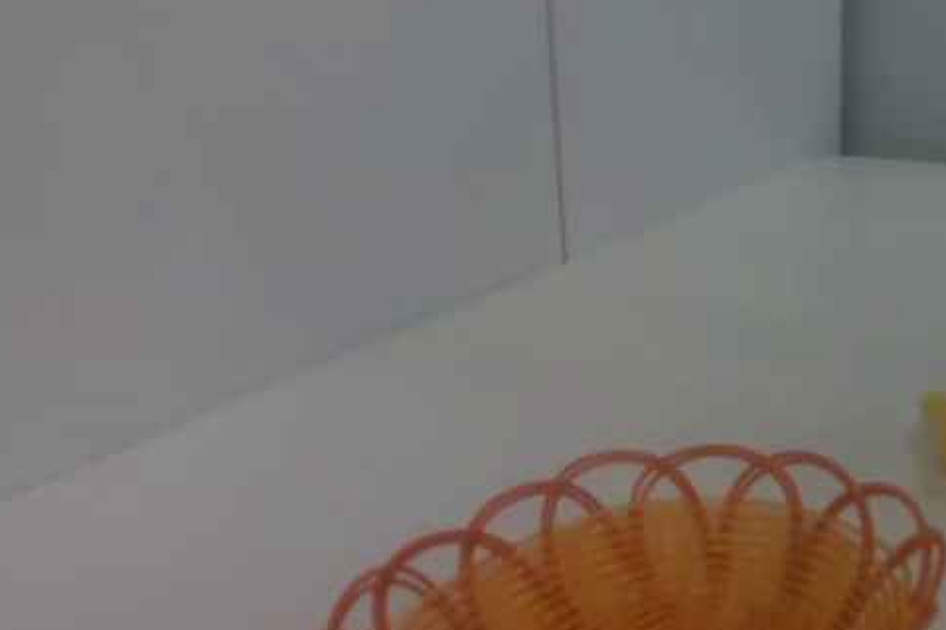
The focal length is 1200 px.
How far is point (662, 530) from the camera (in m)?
0.357
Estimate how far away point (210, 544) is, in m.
0.430
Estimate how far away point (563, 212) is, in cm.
71.2
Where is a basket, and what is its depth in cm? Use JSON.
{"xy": [656, 601], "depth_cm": 34.6}
